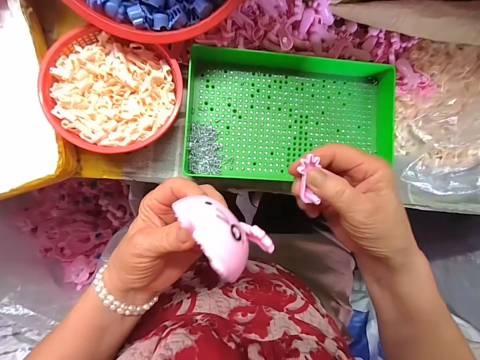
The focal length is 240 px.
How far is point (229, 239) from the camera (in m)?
0.120
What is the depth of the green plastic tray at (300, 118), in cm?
28.8
